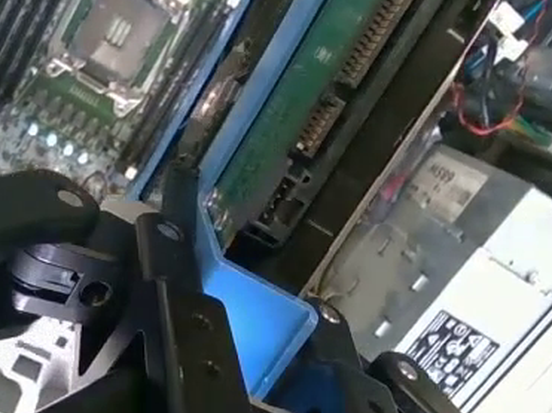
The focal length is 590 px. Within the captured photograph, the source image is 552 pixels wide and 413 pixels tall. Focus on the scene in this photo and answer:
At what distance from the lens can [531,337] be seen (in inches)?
15.35

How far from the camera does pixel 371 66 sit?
138 millimetres

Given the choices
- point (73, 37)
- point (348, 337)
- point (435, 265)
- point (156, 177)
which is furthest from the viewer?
point (73, 37)

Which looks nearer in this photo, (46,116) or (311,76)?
(311,76)

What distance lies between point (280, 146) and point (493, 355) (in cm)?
30.0

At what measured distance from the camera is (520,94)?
0.428 metres

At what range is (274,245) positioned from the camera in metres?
0.141

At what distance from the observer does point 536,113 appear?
429 mm

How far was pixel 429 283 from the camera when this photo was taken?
0.381 m

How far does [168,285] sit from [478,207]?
0.322 m

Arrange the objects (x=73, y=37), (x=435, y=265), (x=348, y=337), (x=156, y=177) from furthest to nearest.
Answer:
1. (x=73, y=37)
2. (x=435, y=265)
3. (x=156, y=177)
4. (x=348, y=337)

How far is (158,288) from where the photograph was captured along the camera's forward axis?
96 millimetres

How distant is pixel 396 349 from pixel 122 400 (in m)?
0.318

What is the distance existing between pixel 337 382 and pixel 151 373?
3.4 cm

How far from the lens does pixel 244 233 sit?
14.1cm

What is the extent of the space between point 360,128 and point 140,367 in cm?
7.7

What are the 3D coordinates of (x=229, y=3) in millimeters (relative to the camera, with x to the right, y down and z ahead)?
(-34, -143, 424)

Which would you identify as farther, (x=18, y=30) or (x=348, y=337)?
(x=18, y=30)

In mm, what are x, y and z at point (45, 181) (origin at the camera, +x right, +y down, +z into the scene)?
(-44, -5, 108)

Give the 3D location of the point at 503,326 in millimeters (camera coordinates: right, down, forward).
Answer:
(140, 75, 380)

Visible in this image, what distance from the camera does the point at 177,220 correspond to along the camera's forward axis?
0.133 metres

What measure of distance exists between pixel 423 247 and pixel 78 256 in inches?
13.01

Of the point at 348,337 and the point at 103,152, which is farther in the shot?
the point at 103,152
